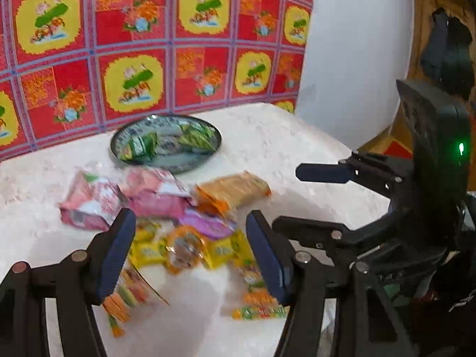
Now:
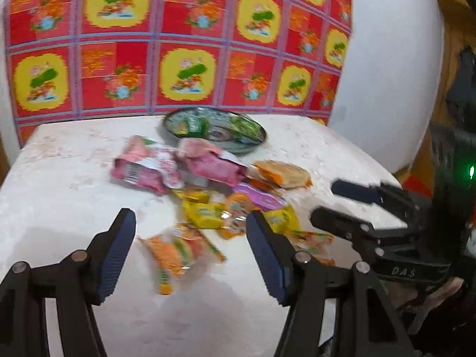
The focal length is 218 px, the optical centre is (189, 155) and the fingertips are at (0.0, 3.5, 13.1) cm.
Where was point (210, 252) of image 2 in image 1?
[153, 296]
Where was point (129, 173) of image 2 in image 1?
[75, 218]
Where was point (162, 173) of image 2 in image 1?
[104, 216]
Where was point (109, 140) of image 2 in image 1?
[62, 173]
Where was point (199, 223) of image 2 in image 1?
[144, 264]
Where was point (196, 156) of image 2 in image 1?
[134, 195]
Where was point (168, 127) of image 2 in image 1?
[115, 151]
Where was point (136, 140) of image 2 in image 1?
[79, 179]
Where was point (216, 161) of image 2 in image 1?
[155, 197]
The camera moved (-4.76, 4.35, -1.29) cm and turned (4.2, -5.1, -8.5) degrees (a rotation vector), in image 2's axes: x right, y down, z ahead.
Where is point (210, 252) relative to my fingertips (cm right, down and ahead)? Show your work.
In image 1: (153, 296)
Lens distortion: too large to triangulate
Depth: about 15.1 cm
Right of the camera: about 1.5 cm
Down from the camera: about 7.2 cm
Offset = (right, down, depth) - fingertips = (1.5, 7.2, 15.1) - (0.0, 3.5, 13.1) = (1.5, 3.7, 2.0) cm
Is that point where the fingertips would close? no
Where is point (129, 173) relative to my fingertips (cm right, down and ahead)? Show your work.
In image 1: (75, 218)
Lens distortion: too large to triangulate
Depth: about 21.1 cm
Right of the camera = (x - centre x) * depth / focal length = (129 - 189) * 21.1 / 218 = -5.8 cm
Down from the camera = (y - centre y) * depth / focal length = (173 - 155) * 21.1 / 218 = 1.7 cm
Offset = (right, down, depth) - fingertips = (-5.8, 1.7, 21.1) - (0.0, 3.5, 13.1) = (-5.8, -1.8, 8.0) cm
Is that point where the fingertips would close? no
